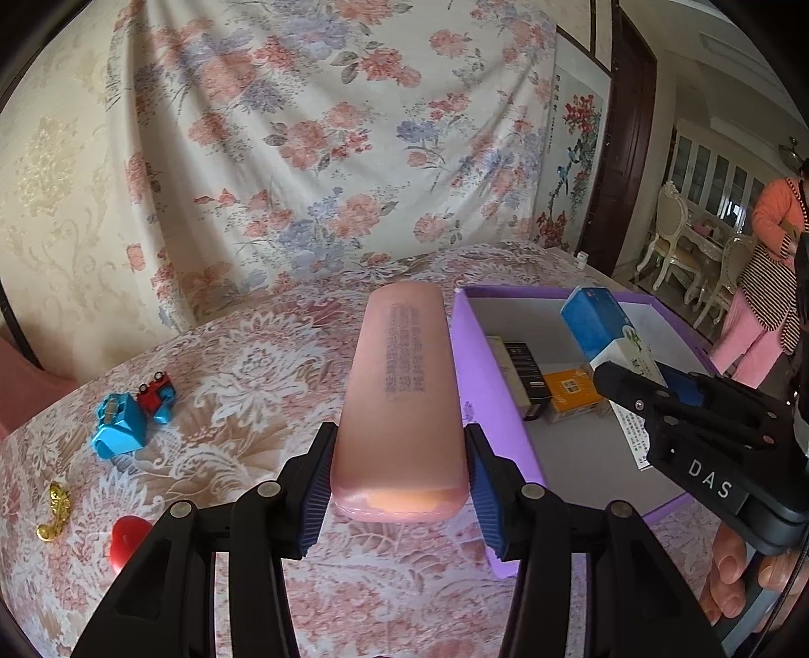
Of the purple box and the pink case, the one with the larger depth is the purple box.
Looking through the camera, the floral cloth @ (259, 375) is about 35.4 cm away.
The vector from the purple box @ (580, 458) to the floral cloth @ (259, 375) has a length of 37.6 cm.
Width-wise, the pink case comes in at 4.4 cm.
